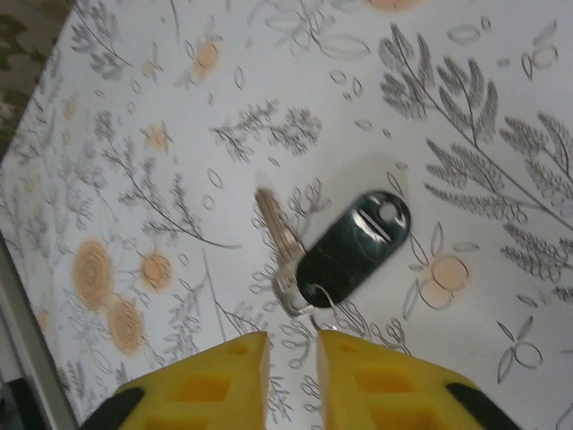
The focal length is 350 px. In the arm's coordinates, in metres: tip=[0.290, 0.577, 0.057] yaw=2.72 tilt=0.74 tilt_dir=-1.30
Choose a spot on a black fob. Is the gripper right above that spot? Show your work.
Black fob: pixel (354, 244)
Where the gripper would land: (343, 323)
Error right in the picture ≈ 0.006 m
Error up in the picture ≈ 0.028 m
Picture right, in the arm's axes = (cos(yaw), sin(yaw)) = (cos(2.72), sin(2.72)) = (-0.912, 0.409)
Picture up, in the arm's axes = (-sin(yaw), cos(yaw)) = (-0.409, -0.912)
Move = error right × picture right + error up × picture up = 0.006 × (-0.912, 0.409) + 0.028 × (-0.409, -0.912) = (-0.017, -0.023) m
Target = tip + move = (0.290, 0.577) + (-0.017, -0.023) = (0.273, 0.554) m
Length of the move = √((-0.017)² + (-0.023)²) = 0.029 m
Lined up (within 0.02 m)? 0.029 ≥ 0.02, so no
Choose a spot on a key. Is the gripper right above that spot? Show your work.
Key: pixel (273, 235)
Where the gripper would land: (343, 323)
Error right in the picture ≈ -0.028 m
Error up in the picture ≈ 0.032 m
Picture right, in the arm's axes = (cos(yaw), sin(yaw)) = (cos(2.72), sin(2.72)) = (-0.912, 0.409)
Picture up, in the arm's axes = (-sin(yaw), cos(yaw)) = (-0.409, -0.912)
Move = error right × picture right + error up × picture up = -0.028 × (-0.912, 0.409) + 0.032 × (-0.409, -0.912) = (0.012, -0.041) m
Target = tip + move = (0.290, 0.577) + (0.012, -0.041) = (0.302, 0.536) m
Length of the move = √(0.012² + (-0.041)²) = 0.043 m
Lined up (within 0.02 m)? 0.043 ≥ 0.02, so no
